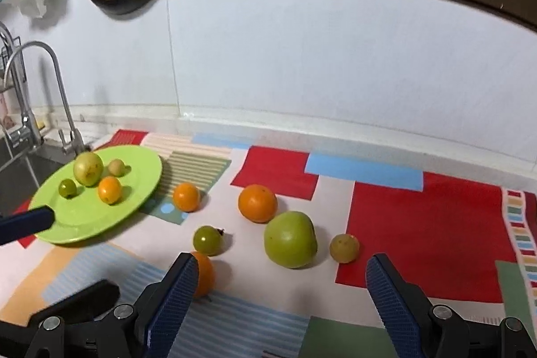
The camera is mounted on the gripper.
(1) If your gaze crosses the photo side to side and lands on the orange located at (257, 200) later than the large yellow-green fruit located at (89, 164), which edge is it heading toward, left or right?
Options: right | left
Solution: right
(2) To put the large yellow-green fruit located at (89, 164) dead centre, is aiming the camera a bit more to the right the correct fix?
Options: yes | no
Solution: no
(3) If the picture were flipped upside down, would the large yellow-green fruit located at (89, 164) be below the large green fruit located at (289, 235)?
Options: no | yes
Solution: yes
